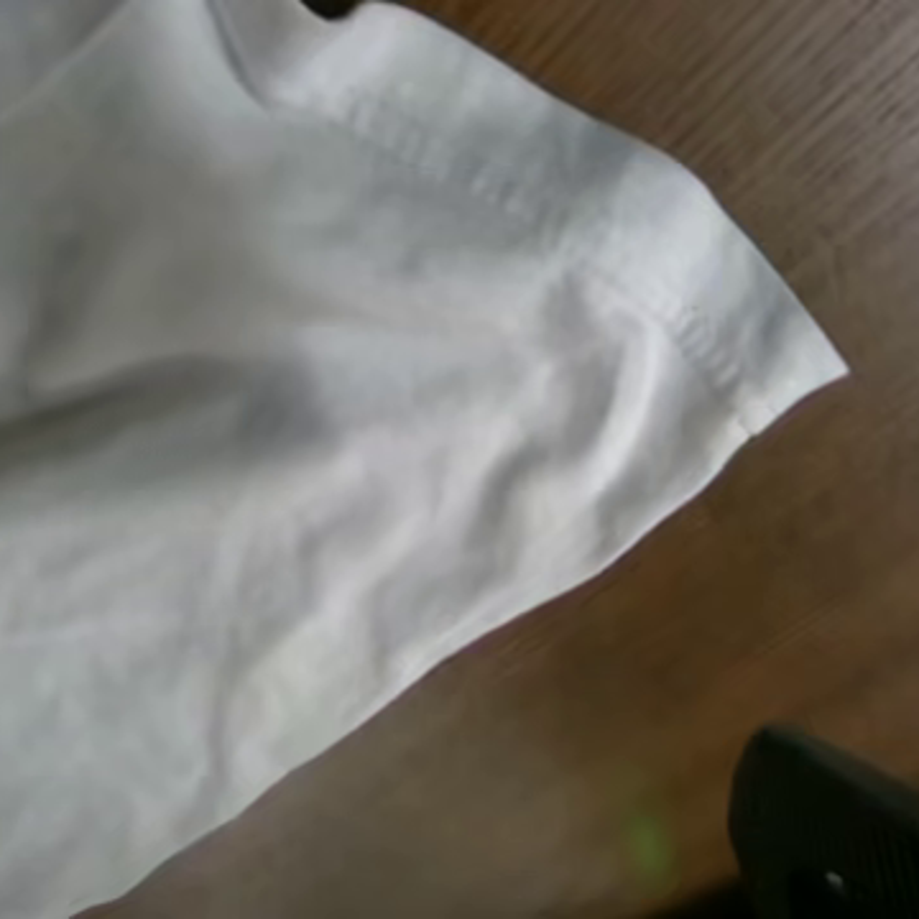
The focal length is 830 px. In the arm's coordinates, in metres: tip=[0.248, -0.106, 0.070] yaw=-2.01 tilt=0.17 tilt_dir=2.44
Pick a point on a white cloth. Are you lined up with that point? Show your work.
White cloth: pixel (289, 340)
Going straight down, the gripper lands at: (369, 400)
Offset right in the image ≈ -0.015 m
Offset up in the image ≈ 0.012 m
Image right, in the arm's axes = (cos(yaw), sin(yaw)) = (cos(-2.01), sin(-2.01)) = (-0.425, -0.905)
Image up, in the arm's axes = (-sin(yaw), cos(yaw)) = (0.905, -0.425)
Move = offset right × image right + offset up × image up = -0.015 × (-0.425, -0.905) + 0.012 × (0.905, -0.425) = (0.017, 0.008) m
Target = tip + move = (0.248, -0.106) + (0.017, 0.008) = (0.265, -0.098) m
Distance to move = √(0.017² + 0.008²) = 0.019 m
Lined up (within 0.02 m)? 0.019 < 0.02, so yes
